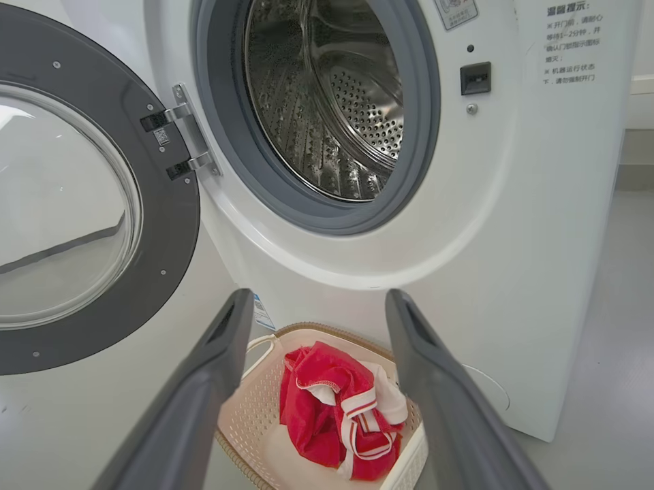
When you look at this picture and think about how far things are from the camera, which would you say is nearer, point (107, 97) or point (298, 84)?
point (107, 97)

In this picture, how far from the camera is point (331, 197)? In centimetres, please.
roughly 52.2 cm

Along the viewing direction, how far away is point (643, 131)? In centimetres, please.
roughly 89.6 cm

